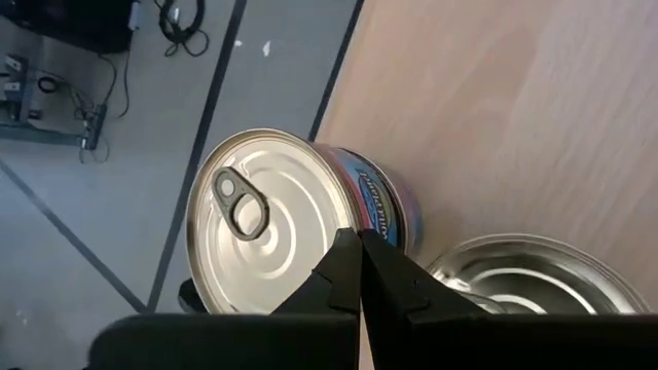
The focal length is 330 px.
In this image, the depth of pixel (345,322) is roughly 0.03 metres.
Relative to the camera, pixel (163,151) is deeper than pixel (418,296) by 1.67 metres.
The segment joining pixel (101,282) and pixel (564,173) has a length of 2.50 metres.
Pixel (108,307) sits 2.00 metres from the camera.
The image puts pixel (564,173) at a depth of 0.15 metres.
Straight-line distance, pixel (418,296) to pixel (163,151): 1.91 metres.
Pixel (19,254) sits 2.63 metres from the camera.
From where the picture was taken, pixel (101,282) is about 2.04 metres away.
